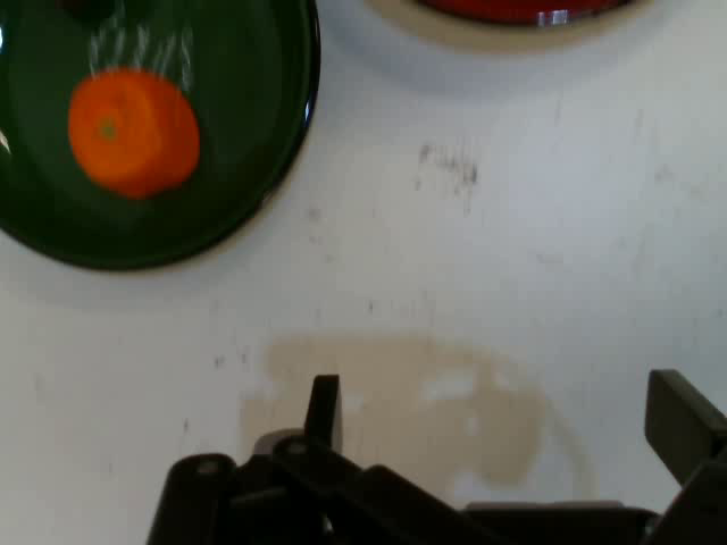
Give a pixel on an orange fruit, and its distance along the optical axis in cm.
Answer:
(134, 132), 35.2 cm

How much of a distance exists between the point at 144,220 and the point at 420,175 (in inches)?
6.31

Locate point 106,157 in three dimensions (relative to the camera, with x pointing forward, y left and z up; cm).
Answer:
(35.5, 13.2, 5.9)

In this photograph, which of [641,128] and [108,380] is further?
[108,380]

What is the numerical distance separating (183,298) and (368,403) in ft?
0.41

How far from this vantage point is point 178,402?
407mm

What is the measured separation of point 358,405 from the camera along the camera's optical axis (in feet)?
1.29

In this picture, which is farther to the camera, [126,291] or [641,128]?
[126,291]

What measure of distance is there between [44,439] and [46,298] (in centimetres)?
8.6

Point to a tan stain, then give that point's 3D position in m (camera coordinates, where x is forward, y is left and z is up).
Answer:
(456,419), at (0.388, -0.052, -0.083)

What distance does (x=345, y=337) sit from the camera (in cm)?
39.4

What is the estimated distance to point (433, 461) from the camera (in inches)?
15.36

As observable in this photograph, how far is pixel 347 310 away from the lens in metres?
0.39

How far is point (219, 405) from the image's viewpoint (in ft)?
1.33

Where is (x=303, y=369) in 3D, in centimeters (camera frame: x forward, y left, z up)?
(39.8, 3.5, -5.7)

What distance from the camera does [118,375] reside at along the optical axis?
1.349 feet

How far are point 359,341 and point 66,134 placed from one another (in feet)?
0.68

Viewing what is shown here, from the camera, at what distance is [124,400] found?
1.349ft
